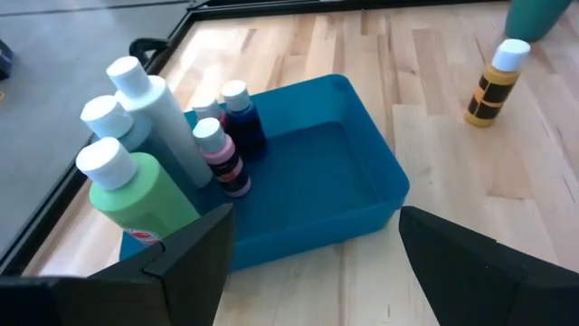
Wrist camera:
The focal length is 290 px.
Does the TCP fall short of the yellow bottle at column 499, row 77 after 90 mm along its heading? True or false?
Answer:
true
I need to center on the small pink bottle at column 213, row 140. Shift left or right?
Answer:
Easy: left.
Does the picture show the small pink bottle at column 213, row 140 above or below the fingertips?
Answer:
In the picture, the small pink bottle at column 213, row 140 is above the fingertips.
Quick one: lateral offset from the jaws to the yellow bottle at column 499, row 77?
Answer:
Estimate: 209 mm to the right.
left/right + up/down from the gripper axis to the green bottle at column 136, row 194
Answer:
Shift 111 mm to the left and 26 mm down.
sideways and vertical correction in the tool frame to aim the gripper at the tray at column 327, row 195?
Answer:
The sideways and vertical offset from the gripper's axis to the tray at column 327, row 195 is 28 mm to the right and 88 mm down.
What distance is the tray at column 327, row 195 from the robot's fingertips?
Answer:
222 mm away.
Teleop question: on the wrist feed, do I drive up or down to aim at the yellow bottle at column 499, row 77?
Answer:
Up.
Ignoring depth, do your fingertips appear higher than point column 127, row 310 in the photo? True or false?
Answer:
True.
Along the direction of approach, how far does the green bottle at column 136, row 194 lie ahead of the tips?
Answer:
Something like 74 mm.
